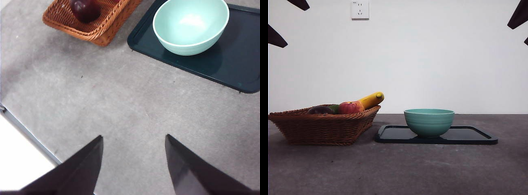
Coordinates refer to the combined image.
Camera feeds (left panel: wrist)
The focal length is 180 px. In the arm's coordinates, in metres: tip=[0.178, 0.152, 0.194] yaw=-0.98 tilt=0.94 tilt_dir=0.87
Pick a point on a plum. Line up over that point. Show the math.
Plum: pixel (85, 10)
Spot straight below the gripper: (174, 173)
Error right in the picture ≈ -0.154 m
Error up in the picture ≈ 0.341 m
Picture right, in the arm's axes = (cos(yaw), sin(yaw)) = (cos(-0.98), sin(-0.98)) = (0.557, -0.830)
Picture up, in the arm's axes = (-sin(yaw), cos(yaw)) = (0.830, 0.557)
Move = error right * picture right + error up * picture up = -0.154 * (0.557, -0.830) + 0.341 * (0.830, 0.557) = (0.197, 0.318) m
Goal = tip + move = (0.178, 0.152) + (0.197, 0.318) = (0.375, 0.470) m
Distance to move = sqrt(0.197^2 + 0.318^2) = 0.374 m
Lined up before moving (within 0.02 m)? 0.374 >= 0.02, so no
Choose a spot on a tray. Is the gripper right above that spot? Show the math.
Tray: pixel (239, 77)
Spot straight below the gripper: (174, 173)
Error right in the picture ≈ 0.118 m
Error up in the picture ≈ 0.139 m
Picture right, in the arm's axes = (cos(yaw), sin(yaw)) = (cos(-0.98), sin(-0.98)) = (0.557, -0.830)
Picture up, in the arm's axes = (-sin(yaw), cos(yaw)) = (0.830, 0.557)
Move = error right * picture right + error up * picture up = 0.118 * (0.557, -0.830) + 0.139 * (0.830, 0.557) = (0.181, -0.021) m
Goal = tip + move = (0.178, 0.152) + (0.181, -0.021) = (0.359, 0.131) m
Distance to move = sqrt(0.181^2 + (-0.021)^2) = 0.182 m
Lined up (within 0.02 m)? 0.182 >= 0.02, so no
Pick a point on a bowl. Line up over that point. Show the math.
Bowl: pixel (190, 24)
Spot straight below the gripper: (174, 173)
Error right in the picture ≈ 0.061 m
Error up in the picture ≈ 0.266 m
Picture right, in the arm's axes = (cos(yaw), sin(yaw)) = (cos(-0.98), sin(-0.98)) = (0.557, -0.830)
Picture up, in the arm's axes = (-sin(yaw), cos(yaw)) = (0.830, 0.557)
Move = error right * picture right + error up * picture up = 0.061 * (0.557, -0.830) + 0.266 * (0.830, 0.557) = (0.255, 0.098) m
Goal = tip + move = (0.178, 0.152) + (0.255, 0.098) = (0.433, 0.250) m
Distance to move = sqrt(0.255^2 + 0.098^2) = 0.273 m
Lined up before moving (within 0.02 m)? 0.273 >= 0.02, so no
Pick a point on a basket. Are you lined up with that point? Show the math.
Basket: pixel (101, 28)
Spot straight below the gripper: (174, 173)
Error right in the picture ≈ -0.100 m
Error up in the picture ≈ 0.250 m
Picture right, in the arm's axes = (cos(yaw), sin(yaw)) = (cos(-0.98), sin(-0.98)) = (0.557, -0.830)
Picture up, in the arm's axes = (-sin(yaw), cos(yaw)) = (0.830, 0.557)
Move = error right * picture right + error up * picture up = -0.100 * (0.557, -0.830) + 0.250 * (0.830, 0.557) = (0.152, 0.222) m
Goal = tip + move = (0.178, 0.152) + (0.152, 0.222) = (0.330, 0.374) m
Distance to move = sqrt(0.152^2 + 0.222^2) = 0.269 m
Lined up (within 0.02 m)? 0.269 >= 0.02, so no
